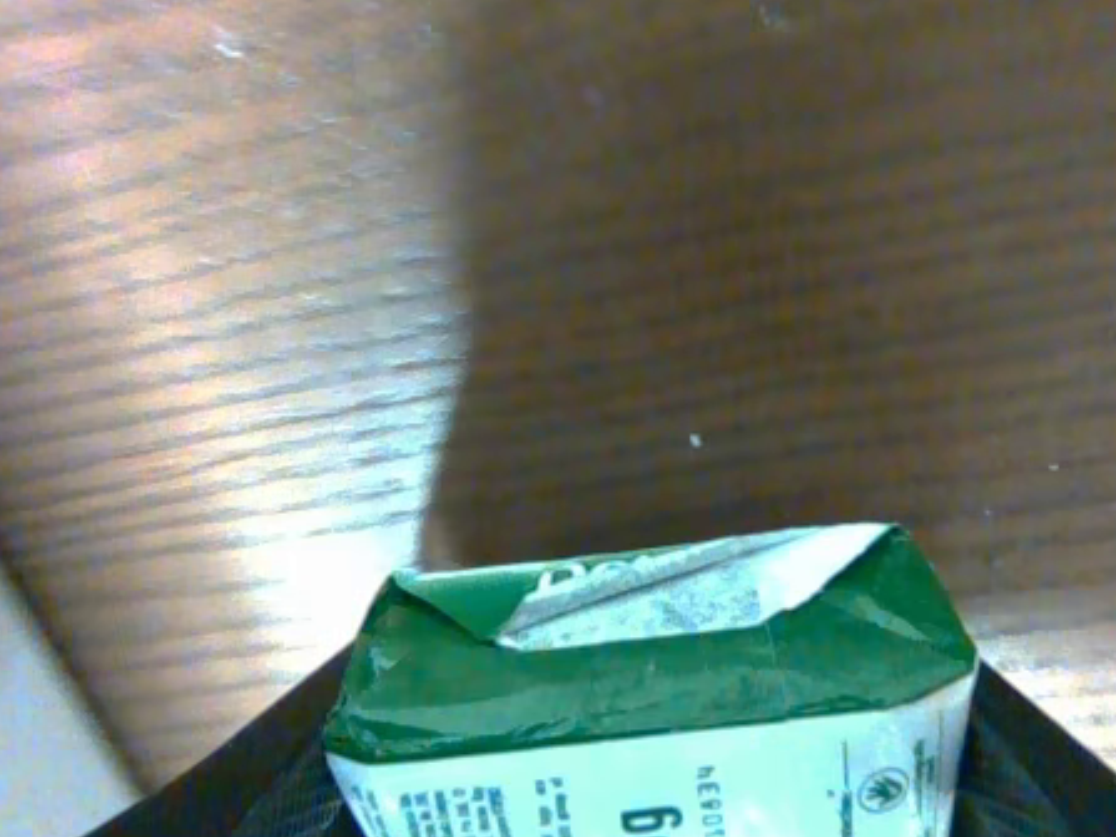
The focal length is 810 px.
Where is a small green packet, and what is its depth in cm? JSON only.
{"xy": [688, 696], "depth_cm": 6.6}
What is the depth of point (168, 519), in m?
0.104
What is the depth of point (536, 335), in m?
0.091
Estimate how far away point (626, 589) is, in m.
0.077
